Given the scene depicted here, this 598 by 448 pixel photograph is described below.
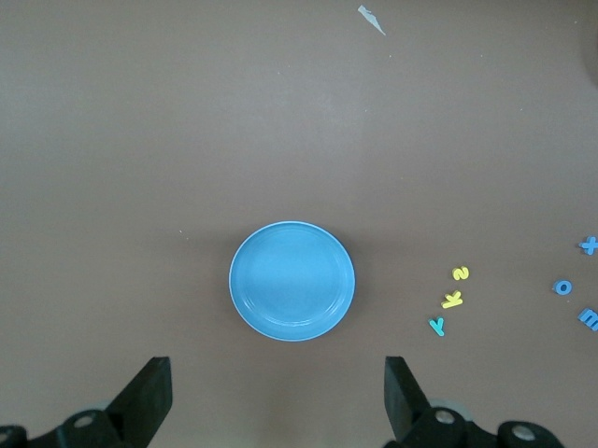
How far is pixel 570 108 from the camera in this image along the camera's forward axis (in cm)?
54.1

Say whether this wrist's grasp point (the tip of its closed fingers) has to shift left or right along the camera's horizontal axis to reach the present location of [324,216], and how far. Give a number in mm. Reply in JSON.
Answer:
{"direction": "right", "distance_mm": 46}

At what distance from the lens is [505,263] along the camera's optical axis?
58.5cm

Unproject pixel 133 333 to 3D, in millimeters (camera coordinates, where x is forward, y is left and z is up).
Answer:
(613, 288, -180)

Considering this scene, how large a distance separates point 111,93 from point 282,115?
26.1 centimetres

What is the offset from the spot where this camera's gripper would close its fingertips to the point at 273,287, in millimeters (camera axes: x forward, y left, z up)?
(425, 36, -34)

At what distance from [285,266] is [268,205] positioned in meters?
0.101

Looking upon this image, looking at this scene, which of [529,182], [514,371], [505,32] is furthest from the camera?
[514,371]

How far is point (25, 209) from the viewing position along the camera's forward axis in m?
0.577

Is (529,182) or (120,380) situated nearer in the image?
(529,182)

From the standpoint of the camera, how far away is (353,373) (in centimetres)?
62.2

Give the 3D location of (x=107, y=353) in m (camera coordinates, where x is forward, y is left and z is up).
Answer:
(0.621, 0.335, -0.217)

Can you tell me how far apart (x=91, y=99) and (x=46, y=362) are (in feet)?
1.493

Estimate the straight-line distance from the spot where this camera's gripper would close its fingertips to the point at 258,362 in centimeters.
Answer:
49.1

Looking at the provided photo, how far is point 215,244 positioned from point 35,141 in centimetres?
32.0

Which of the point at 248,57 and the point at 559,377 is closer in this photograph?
the point at 248,57

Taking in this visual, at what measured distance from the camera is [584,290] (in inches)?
23.28

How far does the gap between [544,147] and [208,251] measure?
0.549 m

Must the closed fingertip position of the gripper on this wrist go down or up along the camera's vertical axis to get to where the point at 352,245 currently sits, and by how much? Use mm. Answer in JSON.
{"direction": "up", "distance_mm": 34}

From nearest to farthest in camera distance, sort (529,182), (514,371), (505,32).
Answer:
(505,32) → (529,182) → (514,371)

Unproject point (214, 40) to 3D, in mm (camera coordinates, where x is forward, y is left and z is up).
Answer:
(530, 129, 276)

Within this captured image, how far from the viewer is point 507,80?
0.535m

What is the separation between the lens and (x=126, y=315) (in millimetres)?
608

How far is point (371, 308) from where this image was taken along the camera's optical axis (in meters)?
0.601

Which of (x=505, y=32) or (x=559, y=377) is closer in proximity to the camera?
(x=505, y=32)

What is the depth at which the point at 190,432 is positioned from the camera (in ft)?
2.121

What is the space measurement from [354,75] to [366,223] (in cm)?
22.5
